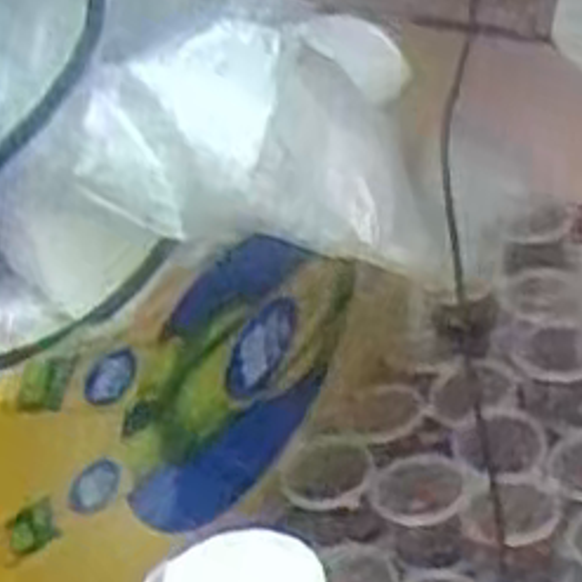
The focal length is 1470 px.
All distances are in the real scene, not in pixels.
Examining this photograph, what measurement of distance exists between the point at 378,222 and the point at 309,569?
0.127m

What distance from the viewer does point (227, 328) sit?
1.642 ft

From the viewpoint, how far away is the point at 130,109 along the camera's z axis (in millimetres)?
447

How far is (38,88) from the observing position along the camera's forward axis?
0.469 m

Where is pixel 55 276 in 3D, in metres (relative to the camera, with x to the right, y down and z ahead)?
(-0.075, -0.004, 0.485)

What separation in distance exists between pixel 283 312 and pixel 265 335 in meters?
0.015

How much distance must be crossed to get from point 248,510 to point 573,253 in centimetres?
20.0

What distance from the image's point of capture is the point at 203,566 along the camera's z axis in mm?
524

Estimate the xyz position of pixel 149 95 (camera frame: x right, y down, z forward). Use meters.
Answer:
(-0.040, -0.056, 0.445)

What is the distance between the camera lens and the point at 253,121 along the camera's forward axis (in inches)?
17.66

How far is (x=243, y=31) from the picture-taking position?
1.464 ft

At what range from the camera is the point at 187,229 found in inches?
17.71

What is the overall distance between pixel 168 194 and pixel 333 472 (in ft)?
0.641

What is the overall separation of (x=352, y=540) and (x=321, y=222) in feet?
0.566

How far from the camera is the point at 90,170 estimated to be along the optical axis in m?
0.445

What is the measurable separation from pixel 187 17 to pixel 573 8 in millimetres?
257

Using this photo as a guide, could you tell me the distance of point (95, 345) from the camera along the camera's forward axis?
0.458 metres

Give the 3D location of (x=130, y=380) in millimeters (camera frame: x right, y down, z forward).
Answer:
(-50, 29, 474)
